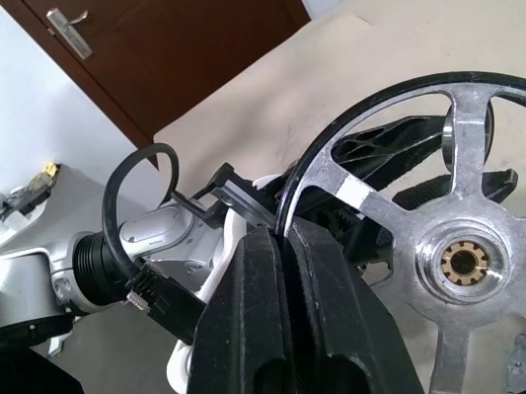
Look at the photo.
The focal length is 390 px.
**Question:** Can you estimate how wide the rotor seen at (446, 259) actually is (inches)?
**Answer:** 0.5 inches.

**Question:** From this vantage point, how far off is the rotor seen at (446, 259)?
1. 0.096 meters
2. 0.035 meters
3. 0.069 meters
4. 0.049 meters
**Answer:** 1. 0.096 meters

